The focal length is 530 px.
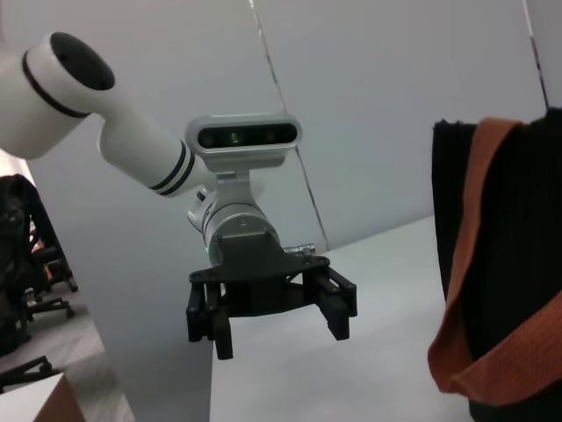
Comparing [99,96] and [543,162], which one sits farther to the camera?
[99,96]

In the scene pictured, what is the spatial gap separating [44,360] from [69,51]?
2483 millimetres

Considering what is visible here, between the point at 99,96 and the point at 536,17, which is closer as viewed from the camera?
the point at 99,96

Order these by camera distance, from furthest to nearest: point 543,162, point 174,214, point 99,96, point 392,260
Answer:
point 174,214 > point 392,260 > point 99,96 > point 543,162

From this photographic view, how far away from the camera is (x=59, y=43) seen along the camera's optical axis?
1.370 ft

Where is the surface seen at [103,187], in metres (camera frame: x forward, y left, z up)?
(0.834, 0.287, 0.039)

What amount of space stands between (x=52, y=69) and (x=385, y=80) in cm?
56.6

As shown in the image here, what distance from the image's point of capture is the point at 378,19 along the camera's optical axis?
2.737ft

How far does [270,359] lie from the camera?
571 millimetres

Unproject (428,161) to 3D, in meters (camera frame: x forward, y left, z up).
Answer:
(0.881, -0.233, 0.084)

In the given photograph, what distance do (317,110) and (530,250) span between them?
60.9cm

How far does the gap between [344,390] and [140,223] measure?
0.50 m

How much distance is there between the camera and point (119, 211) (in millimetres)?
843

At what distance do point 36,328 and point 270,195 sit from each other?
301.7cm

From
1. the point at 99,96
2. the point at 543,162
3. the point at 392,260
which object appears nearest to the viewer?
the point at 543,162

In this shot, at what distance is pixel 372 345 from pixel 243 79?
478 mm

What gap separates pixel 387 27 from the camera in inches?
32.97

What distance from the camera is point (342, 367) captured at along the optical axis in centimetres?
50.7

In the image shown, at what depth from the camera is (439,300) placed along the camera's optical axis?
1.874 ft

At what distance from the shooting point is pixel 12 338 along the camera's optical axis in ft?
8.45

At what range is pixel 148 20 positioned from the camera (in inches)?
31.55

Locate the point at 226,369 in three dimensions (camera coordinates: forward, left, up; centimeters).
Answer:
(58.2, 6.5, -17.1)
